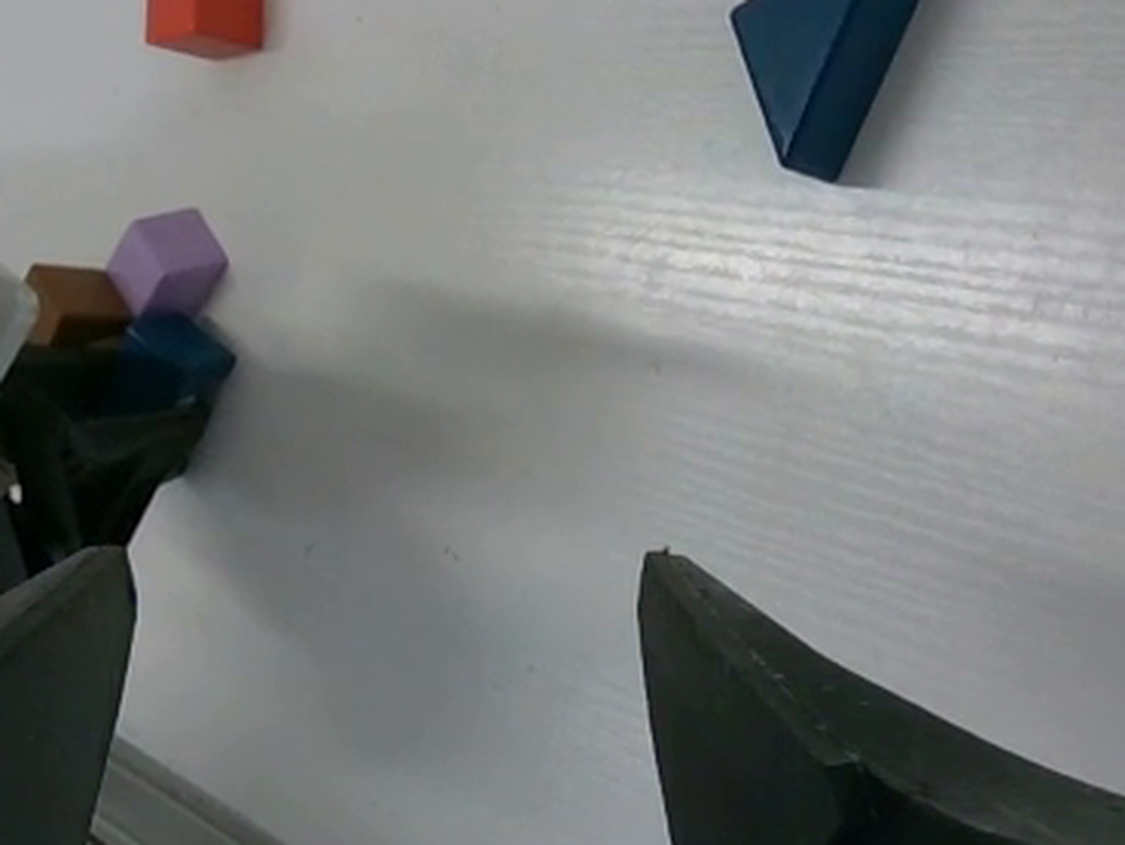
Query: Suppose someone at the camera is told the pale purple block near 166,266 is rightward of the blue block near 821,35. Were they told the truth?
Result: no
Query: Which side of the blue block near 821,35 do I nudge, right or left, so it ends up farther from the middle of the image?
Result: left
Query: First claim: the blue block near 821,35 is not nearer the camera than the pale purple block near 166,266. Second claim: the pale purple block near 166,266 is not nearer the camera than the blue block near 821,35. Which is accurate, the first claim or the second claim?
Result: the second claim
